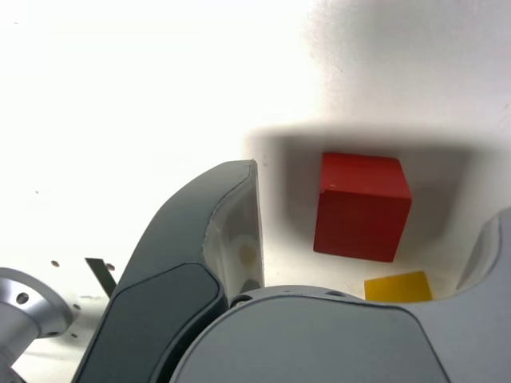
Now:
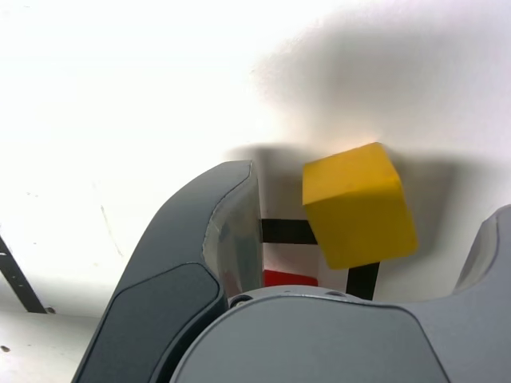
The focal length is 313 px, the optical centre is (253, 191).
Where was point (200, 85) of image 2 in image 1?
[289, 232]
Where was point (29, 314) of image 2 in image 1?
hidden
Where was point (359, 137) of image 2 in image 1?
[410, 268]
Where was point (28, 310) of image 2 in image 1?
hidden
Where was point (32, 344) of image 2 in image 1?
hidden
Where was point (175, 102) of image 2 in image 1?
[269, 240]
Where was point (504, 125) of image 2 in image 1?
out of view
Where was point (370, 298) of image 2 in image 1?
hidden
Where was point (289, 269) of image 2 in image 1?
hidden
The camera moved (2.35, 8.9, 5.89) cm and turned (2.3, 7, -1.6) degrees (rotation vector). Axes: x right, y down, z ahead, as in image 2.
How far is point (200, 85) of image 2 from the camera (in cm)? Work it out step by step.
In image 1: (289, 232)
Lens distortion: small
With the camera's turn undone = (289, 232) rotated by (-2.3, -7, 1.6) degrees = (249, 245)
Parallax in y = 245 − 85 = 160 px
Pixels from centre = 245 − 191 = 54 px
Depth = (focal length × move down − pixels from centre × move ahead) ÷ parallax = (313 × 8.9 − 54 × 5.89) ÷ 160 = (2785.7 − 318.06) ÷ 160 = 2467.64 ÷ 160 = 15.4 cm
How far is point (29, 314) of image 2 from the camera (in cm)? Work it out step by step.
In image 1: hidden, so can't triangulate
Estimated depth ≈ 27.6 cm
